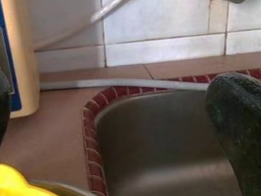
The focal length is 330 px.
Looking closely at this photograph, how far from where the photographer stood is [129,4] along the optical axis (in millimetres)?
457

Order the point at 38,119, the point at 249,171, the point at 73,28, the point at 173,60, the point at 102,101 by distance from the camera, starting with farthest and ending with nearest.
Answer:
the point at 173,60 → the point at 73,28 → the point at 102,101 → the point at 38,119 → the point at 249,171

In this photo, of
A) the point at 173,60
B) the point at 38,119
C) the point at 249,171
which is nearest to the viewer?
the point at 249,171

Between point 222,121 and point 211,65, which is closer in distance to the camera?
point 222,121

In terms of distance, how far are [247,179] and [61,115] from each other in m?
0.301

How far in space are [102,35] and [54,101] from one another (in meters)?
0.131

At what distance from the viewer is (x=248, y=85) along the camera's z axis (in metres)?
0.091

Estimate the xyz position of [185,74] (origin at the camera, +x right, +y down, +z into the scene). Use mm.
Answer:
(77, -34, 466)

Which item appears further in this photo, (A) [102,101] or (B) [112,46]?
(B) [112,46]

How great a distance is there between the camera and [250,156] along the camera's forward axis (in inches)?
3.34

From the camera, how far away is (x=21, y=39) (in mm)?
292

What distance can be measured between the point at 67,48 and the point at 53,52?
20 mm

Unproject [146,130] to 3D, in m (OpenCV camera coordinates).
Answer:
(0.021, 0.043, 0.442)

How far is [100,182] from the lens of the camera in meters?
0.281

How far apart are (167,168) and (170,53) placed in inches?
6.77

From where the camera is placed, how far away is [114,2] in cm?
44.2

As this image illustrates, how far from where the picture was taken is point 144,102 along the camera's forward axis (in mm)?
428

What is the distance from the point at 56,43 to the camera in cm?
45.8

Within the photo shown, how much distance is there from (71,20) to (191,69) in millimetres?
187

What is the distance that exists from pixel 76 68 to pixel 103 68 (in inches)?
1.63

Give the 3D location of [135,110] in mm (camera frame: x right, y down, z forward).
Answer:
(6, 16, 426)

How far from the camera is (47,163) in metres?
0.295

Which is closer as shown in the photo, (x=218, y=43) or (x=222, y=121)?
(x=222, y=121)
